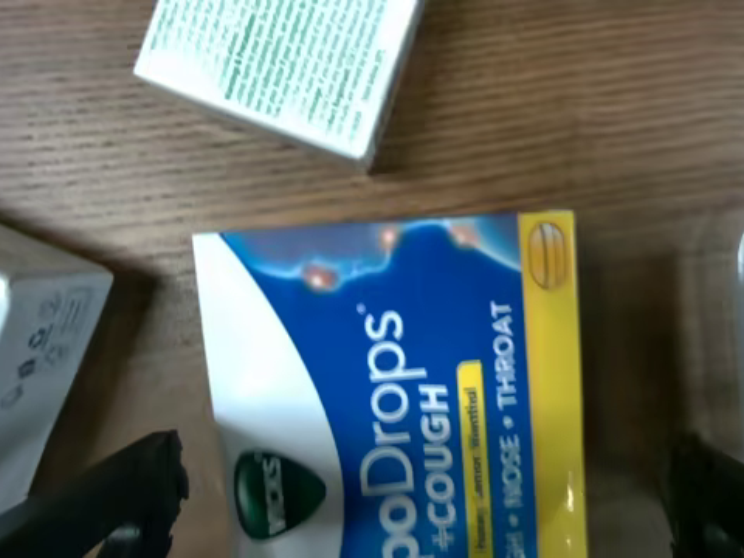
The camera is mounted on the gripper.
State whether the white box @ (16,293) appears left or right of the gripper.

Left.

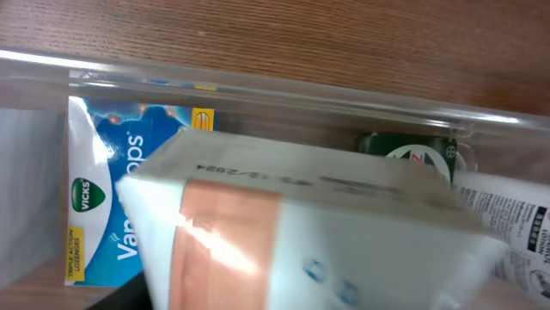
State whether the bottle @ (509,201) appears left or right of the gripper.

Right.

